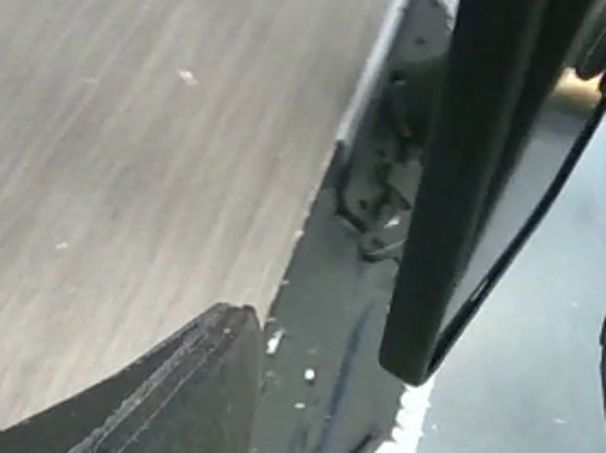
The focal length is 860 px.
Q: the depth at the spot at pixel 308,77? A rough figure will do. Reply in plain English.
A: Around 50 cm.
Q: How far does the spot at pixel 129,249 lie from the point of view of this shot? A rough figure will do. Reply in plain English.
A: It's about 39 cm away.
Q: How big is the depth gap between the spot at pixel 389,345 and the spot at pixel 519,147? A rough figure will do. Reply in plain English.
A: Depth difference is 6 cm.
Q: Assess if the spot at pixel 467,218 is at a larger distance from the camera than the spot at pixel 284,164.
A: No.
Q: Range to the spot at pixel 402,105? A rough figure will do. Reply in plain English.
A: It's roughly 52 cm from the lens.
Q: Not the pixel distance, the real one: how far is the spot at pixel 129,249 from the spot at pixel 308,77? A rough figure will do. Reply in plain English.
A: 16 cm
